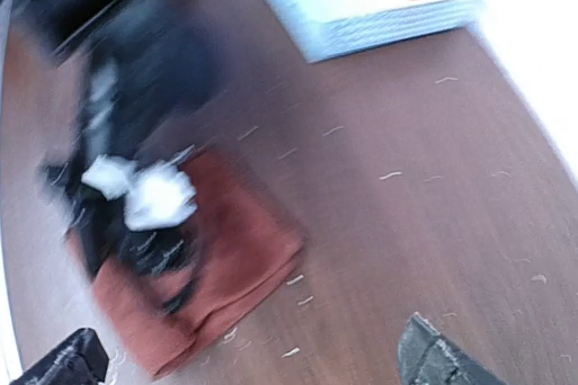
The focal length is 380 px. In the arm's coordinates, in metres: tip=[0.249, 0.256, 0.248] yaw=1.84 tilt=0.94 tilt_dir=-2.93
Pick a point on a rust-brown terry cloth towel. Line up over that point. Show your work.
Rust-brown terry cloth towel: pixel (254, 244)
Where the gripper would land: (233, 352)
Offset right in the picture ≈ 0.020 m
Offset up in the picture ≈ 0.097 m
Picture right, in the arm's axes = (cos(yaw), sin(yaw)) = (cos(1.84), sin(1.84)) = (-0.266, 0.964)
Picture up, in the arm's axes = (-sin(yaw), cos(yaw)) = (-0.964, -0.266)
Move = offset right × picture right + offset up × picture up = 0.020 × (-0.266, 0.964) + 0.097 × (-0.964, -0.266) = (-0.099, -0.007) m
Target = tip + move = (0.249, 0.256) + (-0.099, -0.007) = (0.150, 0.249) m
Length of the move = √((-0.099)² + (-0.007)²) = 0.099 m
Already lined up (within 0.02 m)? 0.099 ≥ 0.02, so no
